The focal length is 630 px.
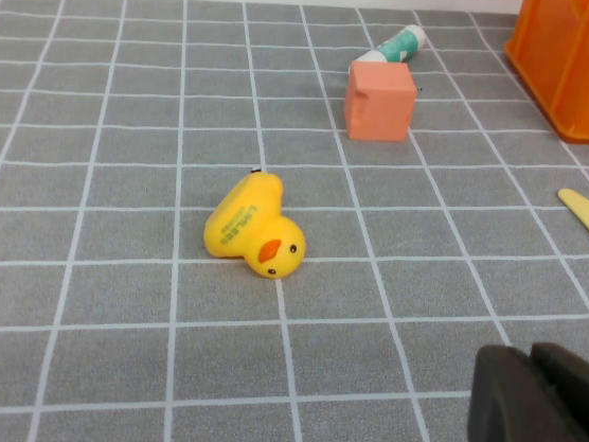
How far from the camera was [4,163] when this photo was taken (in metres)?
0.367

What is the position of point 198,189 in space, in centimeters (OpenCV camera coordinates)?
(-5.5, -1.8, 36.0)

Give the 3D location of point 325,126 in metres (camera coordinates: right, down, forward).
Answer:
(0.021, -0.063, 0.421)

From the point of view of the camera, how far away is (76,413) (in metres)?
0.246

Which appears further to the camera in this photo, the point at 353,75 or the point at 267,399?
the point at 353,75

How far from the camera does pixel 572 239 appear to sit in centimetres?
34.8

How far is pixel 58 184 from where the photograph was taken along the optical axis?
0.355m

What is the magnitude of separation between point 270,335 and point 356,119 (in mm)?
174

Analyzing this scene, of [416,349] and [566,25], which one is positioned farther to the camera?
[566,25]

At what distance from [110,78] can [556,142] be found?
0.307 m

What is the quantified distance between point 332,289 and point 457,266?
68 millimetres

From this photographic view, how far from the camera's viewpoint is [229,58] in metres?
0.487

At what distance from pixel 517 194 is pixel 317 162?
0.119 m

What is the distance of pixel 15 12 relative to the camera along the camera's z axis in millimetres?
525

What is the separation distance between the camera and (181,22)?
1.746 ft

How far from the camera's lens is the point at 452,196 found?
371 millimetres

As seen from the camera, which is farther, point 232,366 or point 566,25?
point 566,25

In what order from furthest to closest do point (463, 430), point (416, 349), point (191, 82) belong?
point (191, 82) → point (416, 349) → point (463, 430)

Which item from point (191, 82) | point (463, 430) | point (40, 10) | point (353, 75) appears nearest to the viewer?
point (463, 430)

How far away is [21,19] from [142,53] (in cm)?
11.6

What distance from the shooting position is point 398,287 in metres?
0.311

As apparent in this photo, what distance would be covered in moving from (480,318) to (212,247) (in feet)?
0.431

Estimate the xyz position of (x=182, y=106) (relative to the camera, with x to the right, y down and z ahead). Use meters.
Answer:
(-0.076, -0.078, 0.429)
